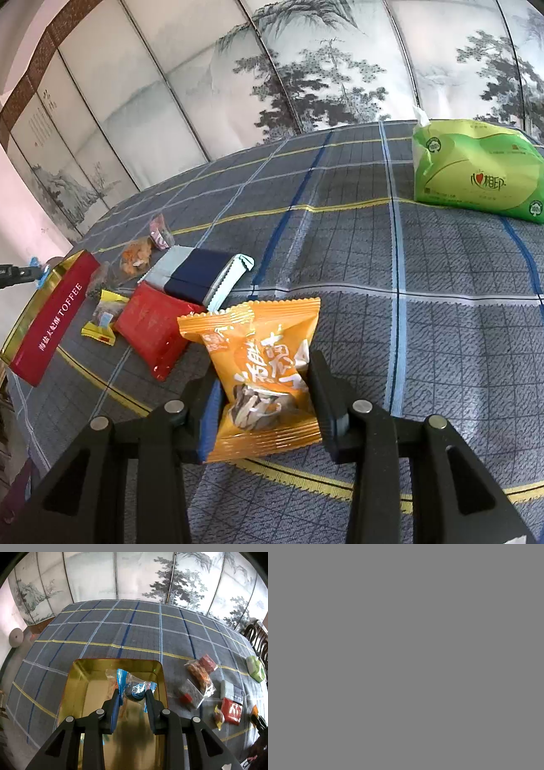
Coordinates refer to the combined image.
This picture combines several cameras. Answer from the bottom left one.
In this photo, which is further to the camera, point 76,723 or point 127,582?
point 127,582

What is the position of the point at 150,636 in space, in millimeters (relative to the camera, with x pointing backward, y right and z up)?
(-294, 50, 87)

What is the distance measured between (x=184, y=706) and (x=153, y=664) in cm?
11.1

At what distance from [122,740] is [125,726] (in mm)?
28

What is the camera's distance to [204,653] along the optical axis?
0.874 ft

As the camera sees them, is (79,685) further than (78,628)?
No

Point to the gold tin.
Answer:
(74, 684)

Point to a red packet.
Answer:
[232, 710]

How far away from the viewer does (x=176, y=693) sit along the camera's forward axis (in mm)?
201

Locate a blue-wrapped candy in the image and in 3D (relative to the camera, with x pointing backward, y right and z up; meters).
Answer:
[136, 690], at (-0.115, 0.004, -0.028)

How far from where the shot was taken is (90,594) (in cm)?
79.4

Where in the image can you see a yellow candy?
(218, 717)

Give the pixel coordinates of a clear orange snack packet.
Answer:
(111, 684)

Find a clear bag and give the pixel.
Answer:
(191, 694)

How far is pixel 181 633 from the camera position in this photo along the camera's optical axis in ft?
1.019

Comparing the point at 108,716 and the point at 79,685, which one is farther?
the point at 79,685

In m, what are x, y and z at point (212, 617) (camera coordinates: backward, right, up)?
(-0.815, 0.887, 0.540)

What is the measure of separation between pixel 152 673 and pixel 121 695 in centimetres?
12.4

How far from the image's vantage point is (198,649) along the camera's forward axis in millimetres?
274

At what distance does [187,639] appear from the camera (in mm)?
293

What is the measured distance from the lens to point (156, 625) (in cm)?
32.5

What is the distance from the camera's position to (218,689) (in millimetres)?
199

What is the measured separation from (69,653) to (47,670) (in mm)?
87
